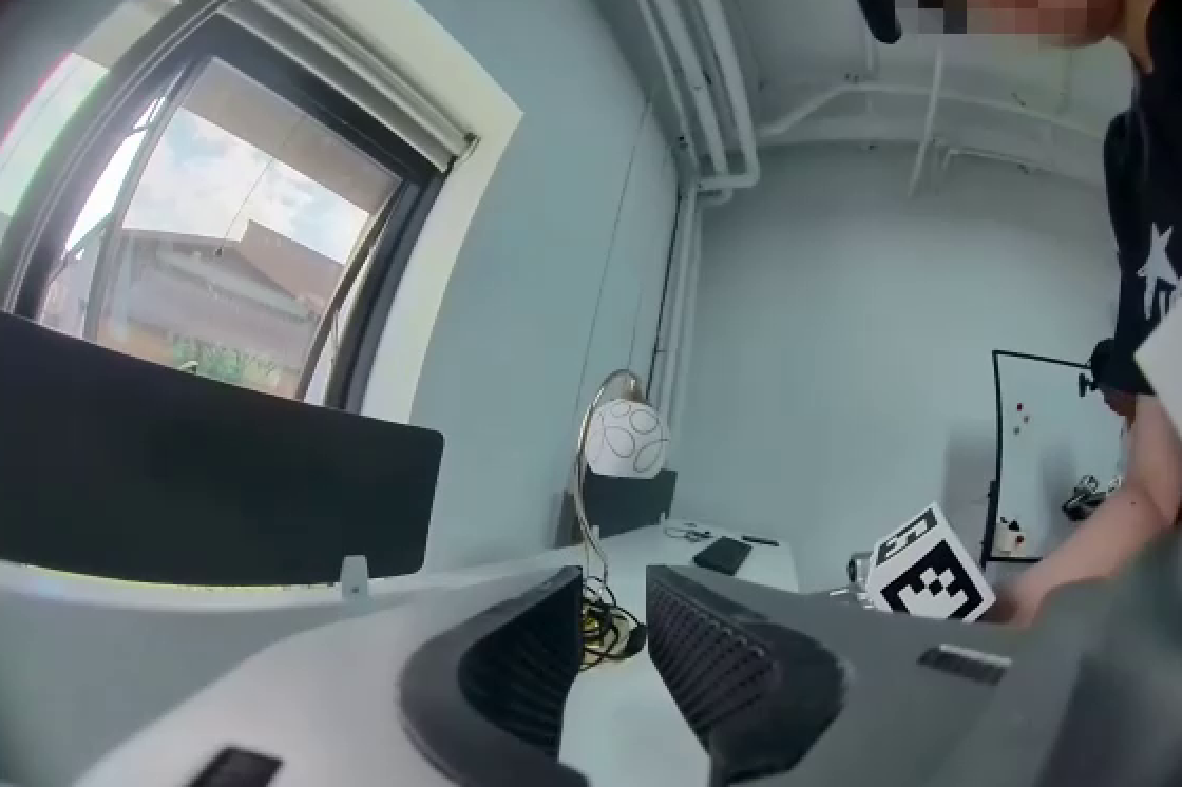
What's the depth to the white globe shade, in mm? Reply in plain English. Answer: Estimated at 433 mm.
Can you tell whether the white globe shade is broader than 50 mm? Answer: Yep
